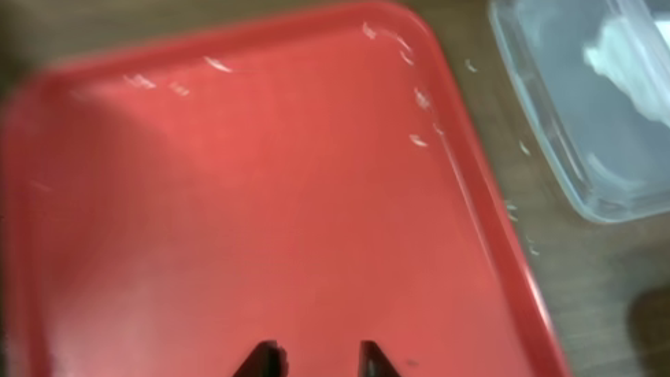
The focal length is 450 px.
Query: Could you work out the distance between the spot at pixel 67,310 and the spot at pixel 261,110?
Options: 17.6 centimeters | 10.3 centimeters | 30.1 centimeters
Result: 17.6 centimeters
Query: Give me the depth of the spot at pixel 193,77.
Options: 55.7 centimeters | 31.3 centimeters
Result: 31.3 centimeters
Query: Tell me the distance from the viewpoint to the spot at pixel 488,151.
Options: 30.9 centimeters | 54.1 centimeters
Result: 30.9 centimeters
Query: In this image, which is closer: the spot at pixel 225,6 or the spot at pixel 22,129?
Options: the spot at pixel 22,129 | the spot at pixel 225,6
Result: the spot at pixel 22,129
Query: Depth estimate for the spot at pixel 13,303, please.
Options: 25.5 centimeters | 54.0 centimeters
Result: 25.5 centimeters
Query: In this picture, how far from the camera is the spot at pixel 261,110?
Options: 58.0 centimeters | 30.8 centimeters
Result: 30.8 centimeters
